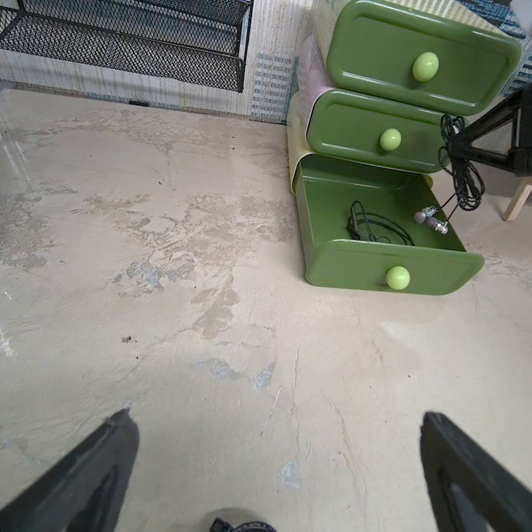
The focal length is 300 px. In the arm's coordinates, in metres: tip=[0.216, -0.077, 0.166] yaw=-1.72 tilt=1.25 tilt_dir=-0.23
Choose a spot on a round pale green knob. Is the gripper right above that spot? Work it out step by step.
Round pale green knob: pixel (426, 63)
Where the gripper would land: (234, 502)
Offset right in the image ≈ 0.135 m
Offset up in the image ≈ 0.296 m
Image right, in the arm's axes = (cos(yaw), sin(yaw)) = (cos(-1.72), sin(-1.72)) = (-0.149, -0.989)
Image up, in the arm's axes = (-sin(yaw), cos(yaw)) = (0.989, -0.149)
Move = offset right × image right + offset up × image up = 0.135 × (-0.149, -0.989) + 0.296 × (0.989, -0.149) = (0.273, -0.178) m
New position = tip + move = (0.216, -0.077) + (0.273, -0.178) = (0.489, -0.255) m
Distance to move = √(0.273² + (-0.178)²) = 0.326 m
Lined up (within 0.02 m)? 0.326 ≥ 0.02, so no
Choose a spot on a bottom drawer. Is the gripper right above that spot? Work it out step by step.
Bottom drawer: pixel (346, 263)
Where the gripper would land: (234, 502)
Offset right in the image ≈ 0.093 m
Offset up in the image ≈ 0.183 m
Image right, in the arm's axes = (cos(yaw), sin(yaw)) = (cos(-1.72), sin(-1.72)) = (-0.149, -0.989)
Image up, in the arm's axes = (-sin(yaw), cos(yaw)) = (0.989, -0.149)
Move = offset right × image right + offset up × image up = 0.093 × (-0.149, -0.989) + 0.183 × (0.989, -0.149) = (0.167, -0.119) m
New position = tip + move = (0.216, -0.077) + (0.167, -0.119) = (0.383, -0.196) m
Distance to move = √(0.167² + (-0.119)²) = 0.205 m
Lined up (within 0.02 m)? 0.205 ≥ 0.02, so no
